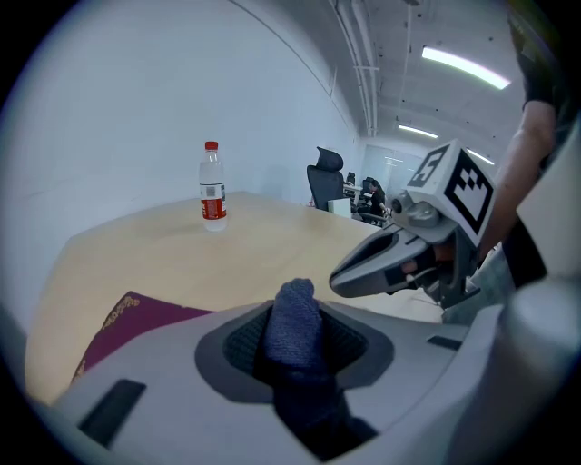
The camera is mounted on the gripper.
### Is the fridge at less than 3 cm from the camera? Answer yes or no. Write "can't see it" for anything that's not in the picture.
can't see it

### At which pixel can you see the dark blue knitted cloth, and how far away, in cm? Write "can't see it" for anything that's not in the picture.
(293, 326), 7.3 cm

